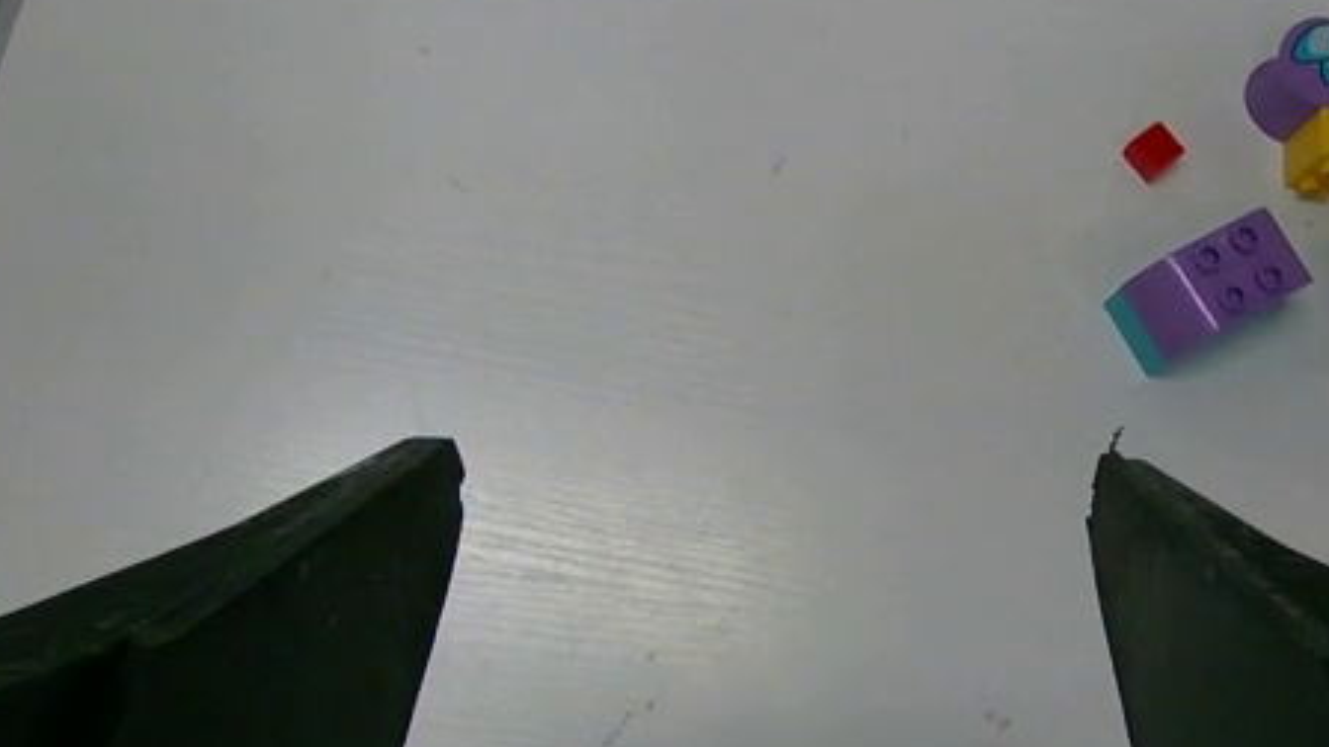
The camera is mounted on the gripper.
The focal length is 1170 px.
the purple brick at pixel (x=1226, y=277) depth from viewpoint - 16 inches
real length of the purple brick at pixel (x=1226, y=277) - 2 inches
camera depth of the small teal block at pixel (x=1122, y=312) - 17 inches
